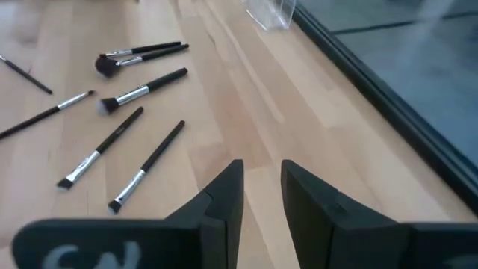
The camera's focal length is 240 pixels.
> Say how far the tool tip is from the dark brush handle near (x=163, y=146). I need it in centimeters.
21.0
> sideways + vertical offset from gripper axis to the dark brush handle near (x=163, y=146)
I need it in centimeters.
10.3 to the left, 6.1 down
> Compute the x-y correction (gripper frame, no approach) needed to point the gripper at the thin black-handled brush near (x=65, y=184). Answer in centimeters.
19.4 to the left, 8.3 down
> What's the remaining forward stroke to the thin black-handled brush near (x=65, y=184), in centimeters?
12.2
